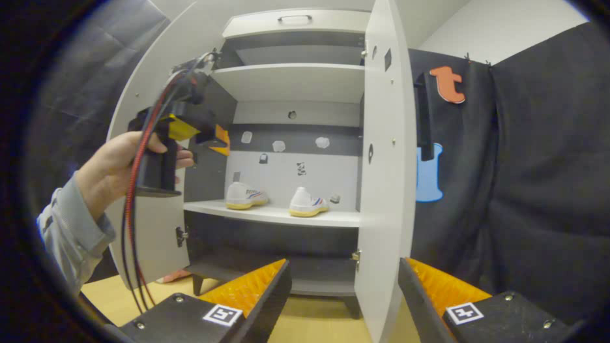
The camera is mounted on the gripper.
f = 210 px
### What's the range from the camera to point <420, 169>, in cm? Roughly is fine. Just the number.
91

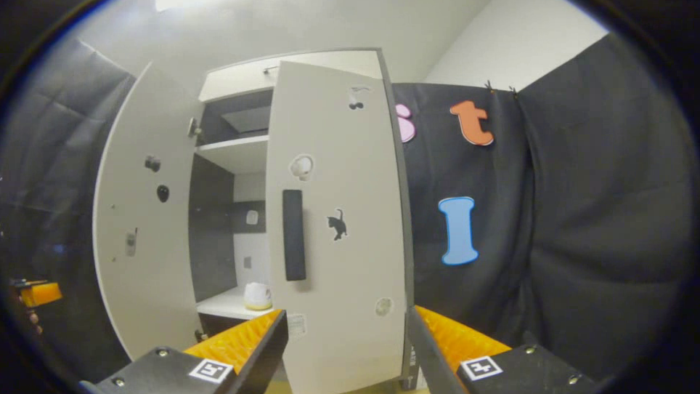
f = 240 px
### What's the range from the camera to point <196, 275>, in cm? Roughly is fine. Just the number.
48

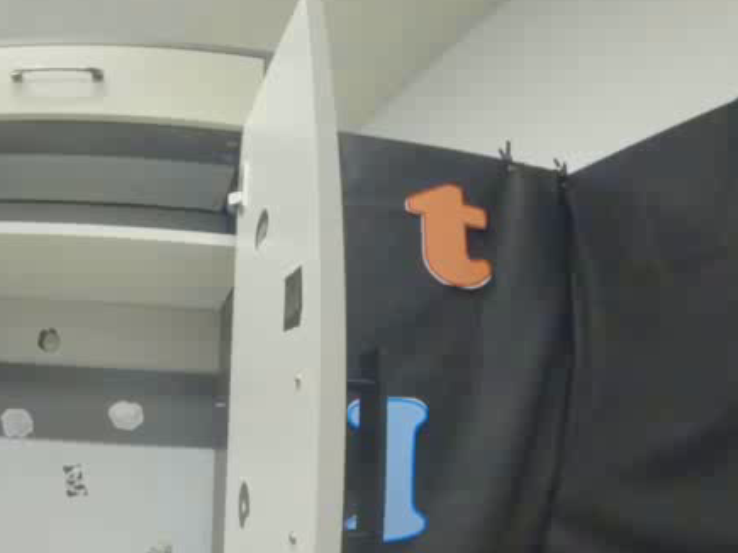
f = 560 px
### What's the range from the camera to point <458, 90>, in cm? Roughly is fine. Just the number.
212

